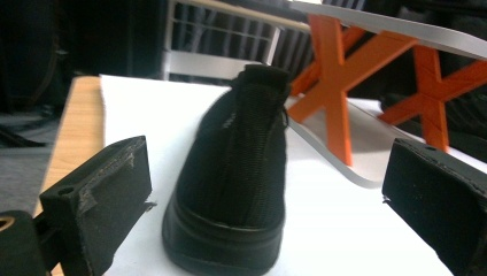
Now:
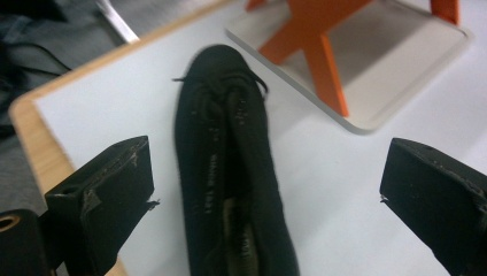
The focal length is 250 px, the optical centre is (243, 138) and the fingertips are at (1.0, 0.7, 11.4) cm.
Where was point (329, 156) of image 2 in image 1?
[327, 187]
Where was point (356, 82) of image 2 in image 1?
[361, 154]
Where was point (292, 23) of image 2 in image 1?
[322, 84]
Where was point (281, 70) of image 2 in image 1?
[302, 127]
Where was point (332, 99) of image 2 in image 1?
[340, 148]
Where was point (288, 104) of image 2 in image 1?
[301, 148]
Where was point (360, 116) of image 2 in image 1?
[361, 171]
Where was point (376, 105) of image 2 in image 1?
[374, 169]
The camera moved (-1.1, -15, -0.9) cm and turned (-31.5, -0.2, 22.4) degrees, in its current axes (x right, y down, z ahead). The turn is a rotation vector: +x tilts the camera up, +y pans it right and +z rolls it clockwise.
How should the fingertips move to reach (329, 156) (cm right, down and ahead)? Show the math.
In image 1: (327, 187)
Lens distortion: small
Corrected for the turn = (327, 187) rotated by (31.5, 0.2, -22.4) degrees = (320, 8)
Disparity in y = 8 - 156 = -148 px
Pixels from centre = 8 - 138 = -130 px
Depth = (focal length × move down - pixels from centre × move ahead) / disparity = (250 × (-15) - (-130) × (-0.9)) / (-148) = (-3750 - 117) / (-148) = -3867 / (-148) = 26.1 cm
Right of the camera = (x - centre x) × depth / focal length = (329 - 243) × 26.1 / 250 = 9.0 cm
Down from the camera = (y - centre y) × depth / focal length = (156 - 138) × 26.1 / 250 = 1.9 cm
From the fingertips = (right, down, depth) - fingertips = (9.0, 1.9, 26.1) - (1.0, 0.7, 11.4) = (8.0, 1.2, 14.7) cm
Between the fingers? no
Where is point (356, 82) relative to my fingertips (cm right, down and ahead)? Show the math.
In image 1: (361, 154)
Lens distortion: small
Corrected for the turn = (361, 154) rotated by (31.5, 0.2, -22.4) degrees = (351, -50)
Disparity in y = -50 - 82 = -132 px
Pixels from centre = -50 - 138 = -188 px
Depth = (focal length × move down - pixels from centre × move ahead) / disparity = (250 × (-15) - (-188) × (-0.9)) / (-132) = (-3750 - 169.2) / (-132) = -3919.2 / (-132) = 29.7 cm
Right of the camera = (x - centre x) × depth / focal length = (356 - 243) × 29.7 / 250 = 13.4 cm
Down from the camera = (y - centre y) × depth / focal length = (82 - 138) × 29.7 / 250 = -6.7 cm
From the fingertips = (right, down, depth) - fingertips = (13.4, -6.7, 29.7) - (1.0, 0.7, 11.4) = (12.4, -7.4, 18.3) cm
Between the fingers? no
